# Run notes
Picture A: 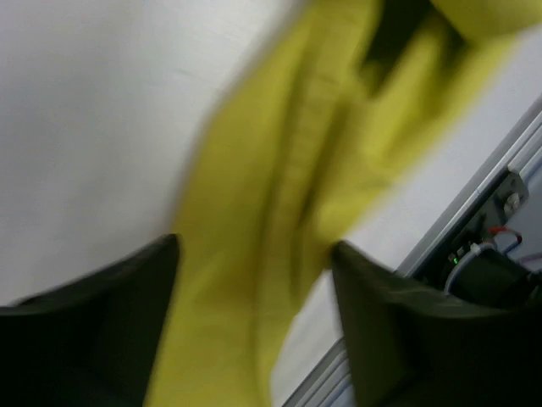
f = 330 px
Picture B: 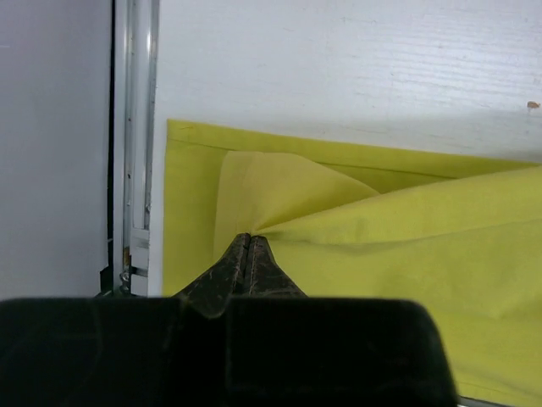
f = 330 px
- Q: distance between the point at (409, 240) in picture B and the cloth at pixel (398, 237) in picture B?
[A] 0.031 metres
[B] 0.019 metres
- B
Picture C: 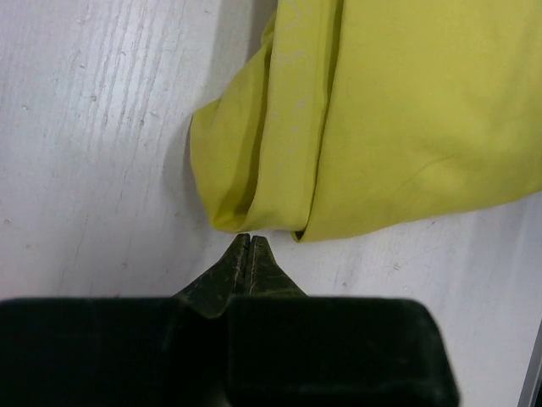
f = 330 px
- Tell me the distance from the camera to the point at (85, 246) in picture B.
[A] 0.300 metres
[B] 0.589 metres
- A
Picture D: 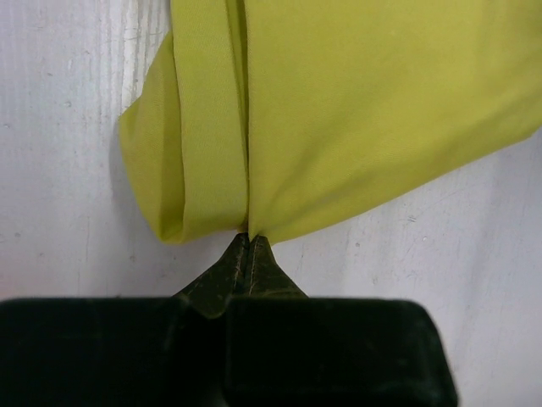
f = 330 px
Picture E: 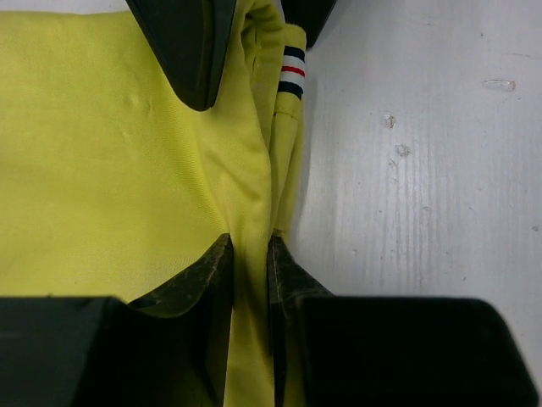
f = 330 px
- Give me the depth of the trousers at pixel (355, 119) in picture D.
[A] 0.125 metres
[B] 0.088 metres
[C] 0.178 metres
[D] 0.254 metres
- C
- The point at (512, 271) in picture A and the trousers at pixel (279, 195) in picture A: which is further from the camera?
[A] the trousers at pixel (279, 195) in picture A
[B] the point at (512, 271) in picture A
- B
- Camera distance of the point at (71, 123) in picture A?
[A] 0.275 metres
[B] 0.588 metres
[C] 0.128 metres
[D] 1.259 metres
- C
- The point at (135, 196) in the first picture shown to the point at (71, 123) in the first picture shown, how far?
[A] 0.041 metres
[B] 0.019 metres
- A
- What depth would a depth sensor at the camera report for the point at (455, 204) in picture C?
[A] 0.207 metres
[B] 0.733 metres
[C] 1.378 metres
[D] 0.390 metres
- A
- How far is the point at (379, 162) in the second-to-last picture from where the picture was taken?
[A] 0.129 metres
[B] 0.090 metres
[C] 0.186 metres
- C
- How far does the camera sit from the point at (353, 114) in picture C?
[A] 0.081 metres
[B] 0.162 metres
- B
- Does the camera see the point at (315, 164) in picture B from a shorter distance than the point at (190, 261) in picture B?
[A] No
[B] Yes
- B
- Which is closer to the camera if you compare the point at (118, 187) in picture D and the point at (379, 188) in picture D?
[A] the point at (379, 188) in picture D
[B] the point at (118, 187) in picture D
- B
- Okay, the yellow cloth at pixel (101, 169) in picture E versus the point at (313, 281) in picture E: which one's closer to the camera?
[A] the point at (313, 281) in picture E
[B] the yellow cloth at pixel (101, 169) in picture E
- A
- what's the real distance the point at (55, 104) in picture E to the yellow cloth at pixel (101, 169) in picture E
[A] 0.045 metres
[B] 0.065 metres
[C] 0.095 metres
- A
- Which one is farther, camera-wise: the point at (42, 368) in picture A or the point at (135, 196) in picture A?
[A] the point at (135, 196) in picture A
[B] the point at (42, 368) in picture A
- A
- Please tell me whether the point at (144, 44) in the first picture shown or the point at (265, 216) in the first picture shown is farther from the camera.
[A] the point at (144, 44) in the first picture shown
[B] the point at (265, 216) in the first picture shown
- B
